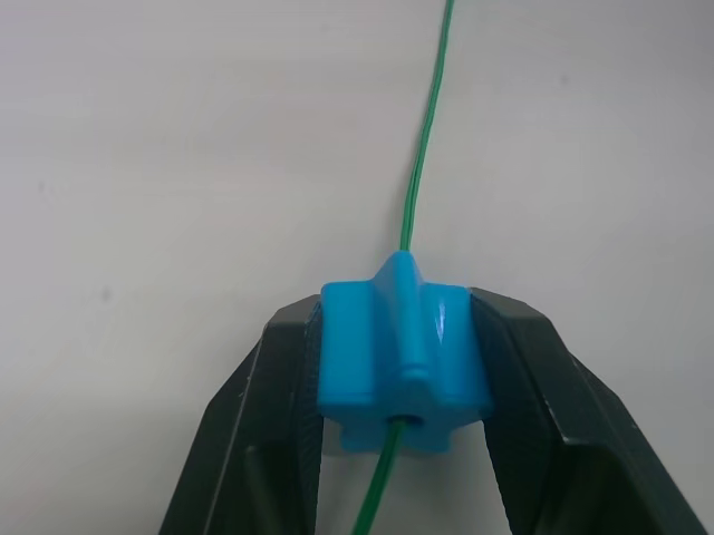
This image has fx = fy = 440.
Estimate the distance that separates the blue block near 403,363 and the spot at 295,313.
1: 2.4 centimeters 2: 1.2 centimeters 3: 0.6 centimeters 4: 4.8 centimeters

1

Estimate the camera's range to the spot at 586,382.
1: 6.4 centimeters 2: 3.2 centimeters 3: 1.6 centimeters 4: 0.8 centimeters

1

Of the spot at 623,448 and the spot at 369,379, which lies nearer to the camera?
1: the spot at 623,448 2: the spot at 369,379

1

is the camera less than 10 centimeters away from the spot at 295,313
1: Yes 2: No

1

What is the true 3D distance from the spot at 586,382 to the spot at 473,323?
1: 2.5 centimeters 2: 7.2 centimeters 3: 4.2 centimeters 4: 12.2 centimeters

1

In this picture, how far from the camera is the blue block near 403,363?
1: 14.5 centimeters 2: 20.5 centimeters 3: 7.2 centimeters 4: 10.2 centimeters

3

